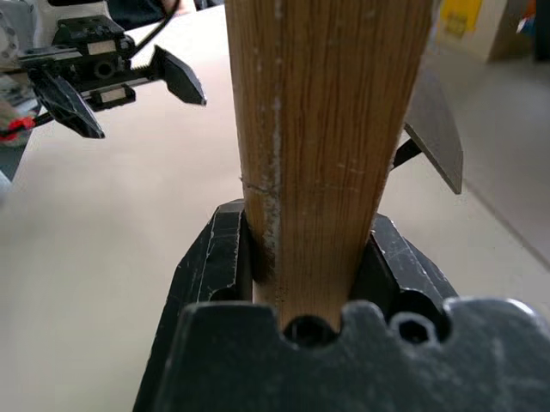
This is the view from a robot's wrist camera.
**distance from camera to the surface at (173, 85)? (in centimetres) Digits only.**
26

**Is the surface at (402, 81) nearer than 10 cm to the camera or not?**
Yes.

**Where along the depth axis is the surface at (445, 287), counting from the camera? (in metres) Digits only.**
0.06

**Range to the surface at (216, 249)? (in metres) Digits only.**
0.07

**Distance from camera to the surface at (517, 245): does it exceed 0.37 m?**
No.

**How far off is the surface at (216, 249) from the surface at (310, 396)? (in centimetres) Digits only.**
4

